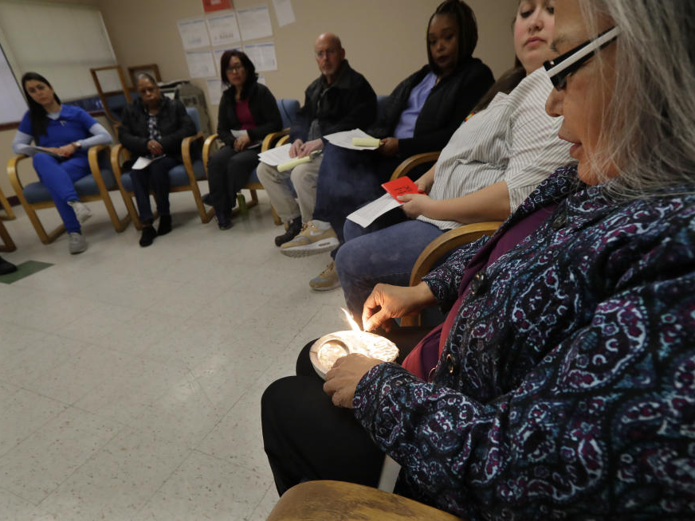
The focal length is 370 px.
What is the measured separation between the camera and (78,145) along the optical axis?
3.26 metres

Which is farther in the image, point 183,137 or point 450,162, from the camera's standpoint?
point 183,137

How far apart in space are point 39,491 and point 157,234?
235 cm

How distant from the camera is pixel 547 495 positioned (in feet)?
1.22

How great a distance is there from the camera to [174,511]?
1.17 meters

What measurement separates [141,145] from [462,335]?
3.48m

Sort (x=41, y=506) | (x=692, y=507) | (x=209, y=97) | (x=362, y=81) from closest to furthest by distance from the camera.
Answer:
(x=692, y=507) < (x=41, y=506) < (x=362, y=81) < (x=209, y=97)

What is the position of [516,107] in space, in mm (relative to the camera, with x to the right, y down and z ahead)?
(589, -535, 1256)

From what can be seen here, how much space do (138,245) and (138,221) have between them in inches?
14.7

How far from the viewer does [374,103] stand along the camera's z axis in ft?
8.84

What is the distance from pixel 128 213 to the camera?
3853mm

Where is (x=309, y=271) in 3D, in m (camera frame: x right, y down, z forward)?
(-0.25, 0.07, 2.49)

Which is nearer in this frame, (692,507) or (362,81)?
(692,507)

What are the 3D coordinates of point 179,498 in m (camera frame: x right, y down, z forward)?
(-0.54, 0.77, 1.20)

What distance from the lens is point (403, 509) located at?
466 millimetres

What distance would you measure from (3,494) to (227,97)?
303 centimetres

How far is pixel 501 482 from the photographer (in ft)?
1.33

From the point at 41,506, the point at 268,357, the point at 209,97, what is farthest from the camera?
the point at 209,97

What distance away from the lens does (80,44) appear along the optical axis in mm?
5275

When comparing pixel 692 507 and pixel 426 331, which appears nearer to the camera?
pixel 692 507

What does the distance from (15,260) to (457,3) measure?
3811 millimetres

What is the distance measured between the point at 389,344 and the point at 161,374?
53.0 inches

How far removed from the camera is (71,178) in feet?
10.6
